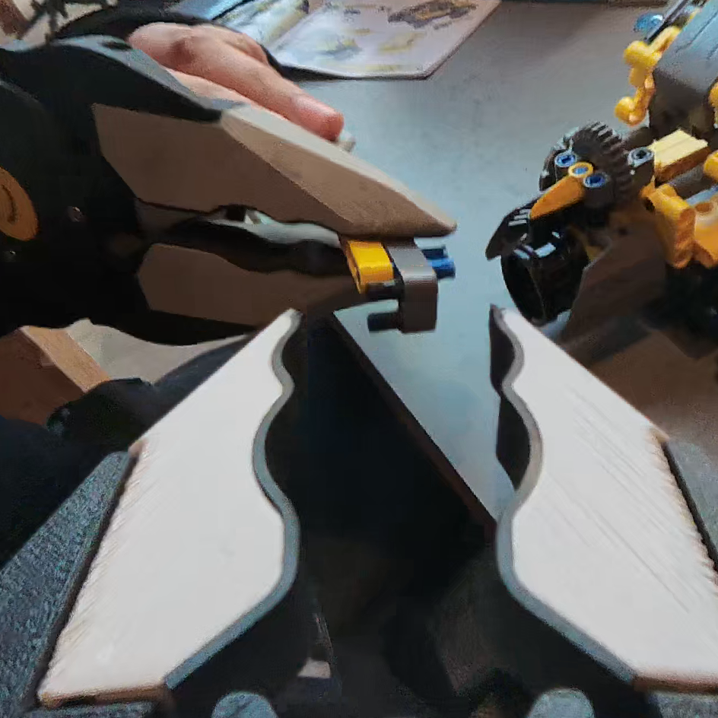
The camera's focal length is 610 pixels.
Q: Tell me the distance from the camera to the booklet @ (369, 30). Roughly is fine.
A: ~0.49 m
Q: Ranking the grey connector @ (415, 291) and point (467, 662) by distance from the camera, which comes out farther?
A: point (467, 662)
Q: Let me check the distance from the grey connector @ (415, 291) to the booklet @ (369, 30). Roughly is fine.
A: ~0.43 m
Q: Estimate the true distance between point (467, 662) and point (104, 445). Roughly is fine.
A: ~0.24 m
